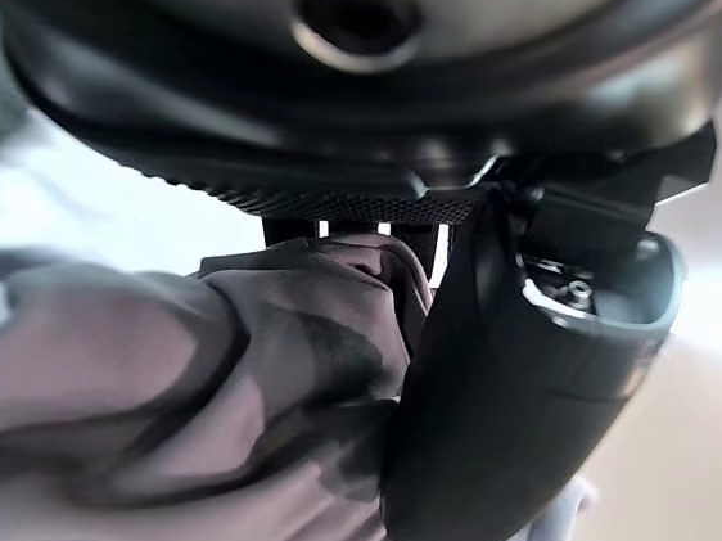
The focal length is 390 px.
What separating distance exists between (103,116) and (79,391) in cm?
4.9

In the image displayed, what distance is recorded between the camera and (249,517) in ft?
0.260

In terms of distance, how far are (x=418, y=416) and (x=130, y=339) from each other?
60mm

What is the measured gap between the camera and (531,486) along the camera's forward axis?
0.245 feet

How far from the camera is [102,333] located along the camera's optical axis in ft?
0.259

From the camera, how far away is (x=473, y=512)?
8.2 cm

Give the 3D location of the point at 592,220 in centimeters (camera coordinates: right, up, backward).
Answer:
(3.9, 0.8, -6.3)

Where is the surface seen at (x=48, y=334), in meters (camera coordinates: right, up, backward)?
(-0.056, -0.012, -0.075)

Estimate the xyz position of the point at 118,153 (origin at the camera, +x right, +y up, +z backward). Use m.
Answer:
(-0.038, 0.018, -0.067)

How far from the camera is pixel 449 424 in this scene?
7.5cm

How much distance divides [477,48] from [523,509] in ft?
0.287

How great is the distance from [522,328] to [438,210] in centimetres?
3.9

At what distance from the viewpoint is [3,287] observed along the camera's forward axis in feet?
0.258

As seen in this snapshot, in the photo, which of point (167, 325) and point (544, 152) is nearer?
point (544, 152)

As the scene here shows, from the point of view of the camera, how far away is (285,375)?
0.271 feet

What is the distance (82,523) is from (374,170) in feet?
0.274

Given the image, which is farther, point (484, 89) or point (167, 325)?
point (167, 325)

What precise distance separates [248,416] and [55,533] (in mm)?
38

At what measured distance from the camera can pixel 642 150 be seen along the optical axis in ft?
0.190

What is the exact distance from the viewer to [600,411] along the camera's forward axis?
0.063 meters
